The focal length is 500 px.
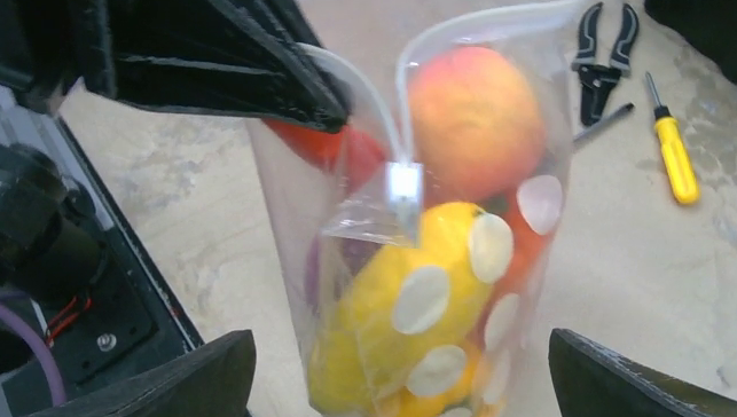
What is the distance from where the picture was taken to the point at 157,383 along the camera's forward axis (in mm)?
96

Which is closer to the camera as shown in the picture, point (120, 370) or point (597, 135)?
point (120, 370)

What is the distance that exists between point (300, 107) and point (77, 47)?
0.070 m

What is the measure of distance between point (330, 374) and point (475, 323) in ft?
0.209

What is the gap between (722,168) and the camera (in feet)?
1.276

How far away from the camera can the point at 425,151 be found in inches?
7.42

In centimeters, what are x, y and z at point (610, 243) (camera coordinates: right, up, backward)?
(18.9, -2.7, -37.4)

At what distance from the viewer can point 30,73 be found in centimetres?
15.1

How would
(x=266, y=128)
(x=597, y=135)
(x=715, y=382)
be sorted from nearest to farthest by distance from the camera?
(x=266, y=128), (x=715, y=382), (x=597, y=135)

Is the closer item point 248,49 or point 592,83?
point 248,49

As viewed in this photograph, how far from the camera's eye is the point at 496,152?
0.202 meters

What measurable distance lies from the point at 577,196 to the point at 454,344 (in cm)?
25.8

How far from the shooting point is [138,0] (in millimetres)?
153

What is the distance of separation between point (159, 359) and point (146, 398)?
341mm

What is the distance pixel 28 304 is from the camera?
43.7cm

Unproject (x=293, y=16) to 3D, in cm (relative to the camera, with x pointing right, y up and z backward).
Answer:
(-2.4, 6.3, -16.6)

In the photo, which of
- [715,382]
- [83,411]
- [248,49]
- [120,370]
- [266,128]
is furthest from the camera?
[120,370]

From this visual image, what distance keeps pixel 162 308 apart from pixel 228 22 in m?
0.326

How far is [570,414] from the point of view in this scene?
0.119 m

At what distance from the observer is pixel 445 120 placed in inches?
7.52

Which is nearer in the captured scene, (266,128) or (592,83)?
(266,128)

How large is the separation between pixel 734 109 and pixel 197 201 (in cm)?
50.0

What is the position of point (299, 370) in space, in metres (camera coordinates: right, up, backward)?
(-0.050, -0.120, -0.372)
